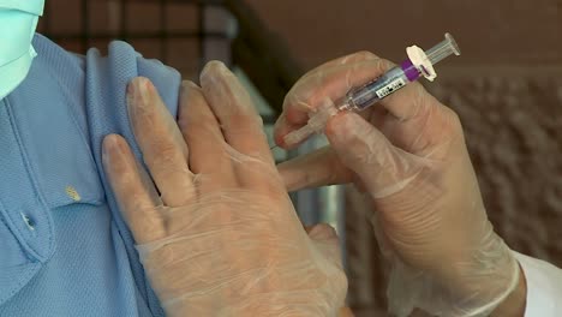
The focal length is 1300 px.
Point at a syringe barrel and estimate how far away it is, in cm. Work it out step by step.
Position in the image: (380, 88)
Opposite edges: (340, 109), (416, 67)
Size in pixels = √((416 − 340)² + (109 − 67)²) = 87 px
Actual size ≈ 4.5 cm
Distance from the camera = focal length × actual size ÷ size in pixels = 1300 × 4.5 ÷ 87 = 67.2 cm
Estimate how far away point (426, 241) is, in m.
0.724
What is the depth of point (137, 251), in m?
0.621
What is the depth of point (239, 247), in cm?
63.1
